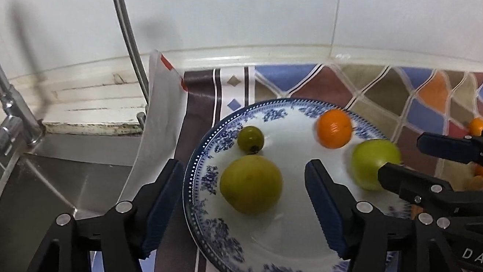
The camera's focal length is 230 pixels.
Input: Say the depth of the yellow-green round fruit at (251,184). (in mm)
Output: Estimated at 155 millimeters.
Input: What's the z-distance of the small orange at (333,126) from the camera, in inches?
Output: Estimated at 8.2 inches.
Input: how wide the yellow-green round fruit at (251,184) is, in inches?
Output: roughly 1.8 inches
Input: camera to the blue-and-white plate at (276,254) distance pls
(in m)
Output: Close to 0.146 meters.
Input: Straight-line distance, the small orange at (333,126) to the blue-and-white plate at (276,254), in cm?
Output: They're about 12.9 centimeters apart.
